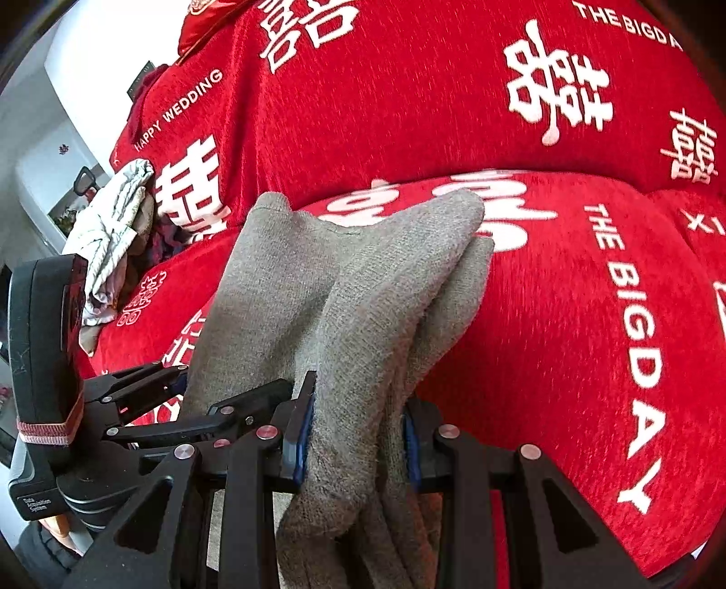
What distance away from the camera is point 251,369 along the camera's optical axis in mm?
159

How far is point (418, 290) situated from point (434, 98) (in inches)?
15.38

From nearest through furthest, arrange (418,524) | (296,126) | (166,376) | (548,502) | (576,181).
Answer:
1. (548,502)
2. (418,524)
3. (166,376)
4. (576,181)
5. (296,126)

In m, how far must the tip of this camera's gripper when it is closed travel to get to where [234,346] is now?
0.089

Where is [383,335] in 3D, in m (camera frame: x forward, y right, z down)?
(0.089, 0.009, 0.009)

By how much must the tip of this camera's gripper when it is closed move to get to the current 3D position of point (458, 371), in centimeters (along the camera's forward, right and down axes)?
(4.9, 6.8, 0.6)

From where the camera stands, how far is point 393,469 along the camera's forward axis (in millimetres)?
84

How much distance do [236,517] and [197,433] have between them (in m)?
0.069

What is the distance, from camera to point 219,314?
17.9 cm

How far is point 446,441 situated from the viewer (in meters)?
0.074

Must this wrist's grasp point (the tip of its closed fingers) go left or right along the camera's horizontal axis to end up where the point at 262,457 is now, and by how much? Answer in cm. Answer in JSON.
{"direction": "left", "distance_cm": 2.8}

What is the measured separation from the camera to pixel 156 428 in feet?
0.312

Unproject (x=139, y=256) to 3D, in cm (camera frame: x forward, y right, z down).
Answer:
(67.3, -68.3, -16.7)

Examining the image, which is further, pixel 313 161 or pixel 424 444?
pixel 313 161

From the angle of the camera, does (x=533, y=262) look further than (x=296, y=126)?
No

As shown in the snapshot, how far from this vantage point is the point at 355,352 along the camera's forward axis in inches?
3.54

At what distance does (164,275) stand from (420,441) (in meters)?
0.731

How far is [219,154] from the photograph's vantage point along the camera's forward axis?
526 mm

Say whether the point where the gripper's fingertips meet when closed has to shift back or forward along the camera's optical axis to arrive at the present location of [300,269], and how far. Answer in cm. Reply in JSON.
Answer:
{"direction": "forward", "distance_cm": 6.1}

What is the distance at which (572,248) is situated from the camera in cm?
20.6

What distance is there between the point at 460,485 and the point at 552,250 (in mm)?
248

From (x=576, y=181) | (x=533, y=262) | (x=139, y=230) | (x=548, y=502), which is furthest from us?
(x=139, y=230)

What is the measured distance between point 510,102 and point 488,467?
43.9cm

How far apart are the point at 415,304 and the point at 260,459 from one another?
0.068 meters

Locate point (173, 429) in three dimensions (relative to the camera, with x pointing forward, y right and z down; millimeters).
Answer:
(97, -82, 54)

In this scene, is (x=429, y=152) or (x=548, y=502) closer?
(x=548, y=502)

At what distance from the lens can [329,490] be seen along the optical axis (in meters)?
0.072
